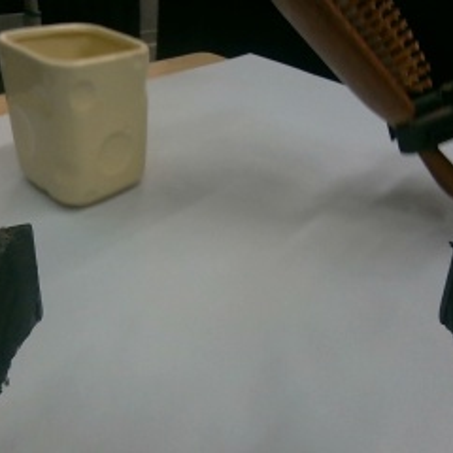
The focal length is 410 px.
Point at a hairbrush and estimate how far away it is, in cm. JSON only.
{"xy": [355, 33], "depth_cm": 24.4}
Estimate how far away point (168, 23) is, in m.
1.47
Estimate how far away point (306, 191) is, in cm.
36.9
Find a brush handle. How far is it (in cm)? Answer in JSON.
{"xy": [314, 25], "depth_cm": 23.8}
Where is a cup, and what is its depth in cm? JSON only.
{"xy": [72, 65], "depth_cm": 24.3}
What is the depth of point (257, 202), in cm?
34.6
